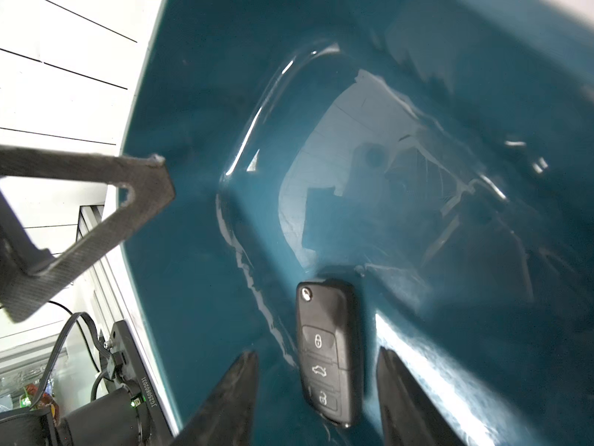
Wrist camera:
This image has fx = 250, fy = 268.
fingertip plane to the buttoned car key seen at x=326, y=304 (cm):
2.9
